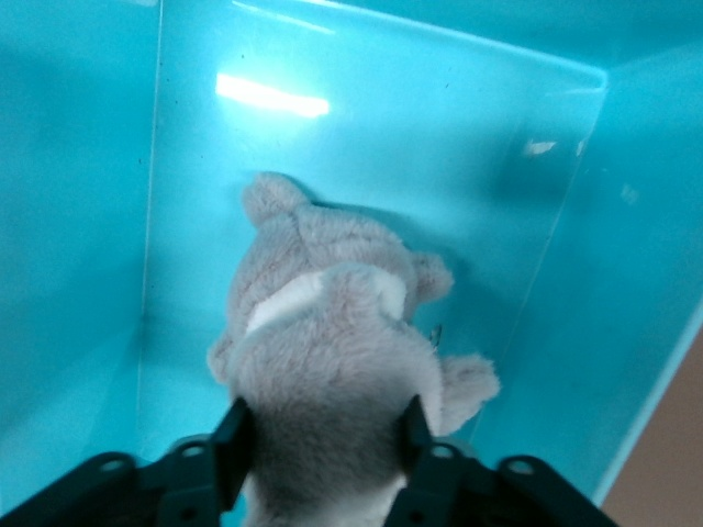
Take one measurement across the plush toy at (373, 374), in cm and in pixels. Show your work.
Real span ≈ 13.6 cm
Edge pixels: (218, 341), (488, 399)
Span in pixels = √((488 − 218)² + (399 − 341)²) = 276 px
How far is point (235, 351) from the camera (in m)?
0.146
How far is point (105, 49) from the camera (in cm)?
17.4
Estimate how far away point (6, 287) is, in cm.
15.7
